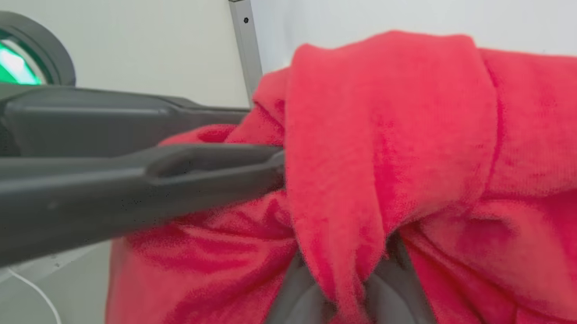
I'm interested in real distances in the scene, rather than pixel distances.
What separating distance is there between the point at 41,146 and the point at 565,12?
0.52 meters

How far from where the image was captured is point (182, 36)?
700 millimetres

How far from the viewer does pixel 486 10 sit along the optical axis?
1.576 ft

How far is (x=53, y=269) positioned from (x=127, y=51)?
0.43 meters

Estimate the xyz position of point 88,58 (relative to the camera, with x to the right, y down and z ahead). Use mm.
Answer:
(-292, -152, 629)

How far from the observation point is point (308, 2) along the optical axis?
719 mm

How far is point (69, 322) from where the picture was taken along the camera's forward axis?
66.3 cm

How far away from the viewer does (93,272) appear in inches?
29.99

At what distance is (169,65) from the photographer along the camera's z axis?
0.70 meters

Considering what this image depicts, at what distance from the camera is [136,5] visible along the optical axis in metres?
0.64

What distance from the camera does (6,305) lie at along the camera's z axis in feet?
2.34

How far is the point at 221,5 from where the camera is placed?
733mm

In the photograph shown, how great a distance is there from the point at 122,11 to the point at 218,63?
177 mm

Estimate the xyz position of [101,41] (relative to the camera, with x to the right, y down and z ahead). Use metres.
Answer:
(-0.273, -0.178, 0.630)

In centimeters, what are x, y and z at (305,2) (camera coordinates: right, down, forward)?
(3.2, -29.1, 72.3)
